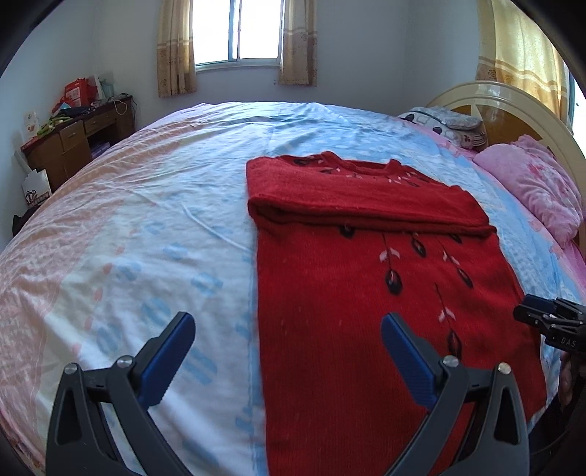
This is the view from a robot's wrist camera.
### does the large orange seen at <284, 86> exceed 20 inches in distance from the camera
I don't see any large orange in this image.

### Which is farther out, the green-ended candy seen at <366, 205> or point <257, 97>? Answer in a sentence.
I'd need a view that shows the green-ended candy, and this one doesn't.

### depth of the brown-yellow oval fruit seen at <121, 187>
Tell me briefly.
I can't spot any brown-yellow oval fruit.

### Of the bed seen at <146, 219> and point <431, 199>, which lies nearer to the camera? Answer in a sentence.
Of point <431, 199> and the bed seen at <146, 219>, the one nearer the lens is the bed seen at <146, 219>.

